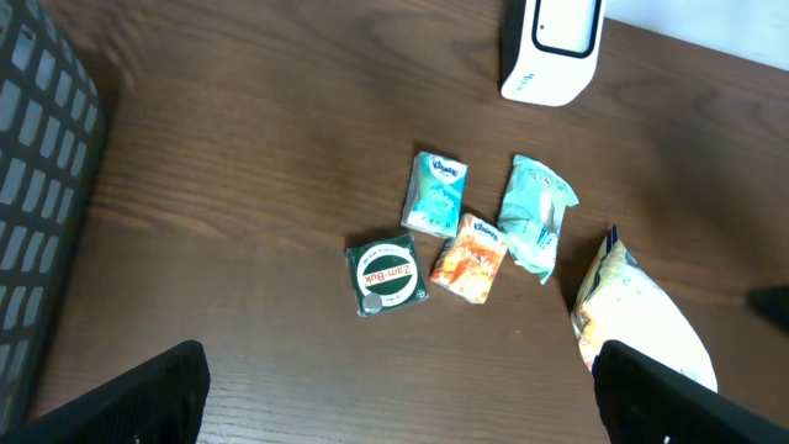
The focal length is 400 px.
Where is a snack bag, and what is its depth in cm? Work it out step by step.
Location: (472, 254)
Edge pixels: (455, 293), (489, 224)
Span in the image = sqrt((489 - 455)**2 + (293 - 224)**2) = 77 px
True span ~ 7.4 cm
Distance from the camera = focal length * true span / span in the image = 400 * 7.4 / 77 = 38.4 cm
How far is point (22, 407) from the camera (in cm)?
30.3
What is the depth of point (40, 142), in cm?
25.5
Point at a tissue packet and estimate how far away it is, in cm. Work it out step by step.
Location: (538, 197)
Edge pixels: (501, 208), (560, 229)
Span in the image = sqrt((560 - 501)**2 + (229 - 208)**2) = 63 px
True span ~ 6.1 cm
Distance from the camera = focal length * true span / span in the image = 400 * 6.1 / 63 = 38.7 cm
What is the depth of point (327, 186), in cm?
39.1
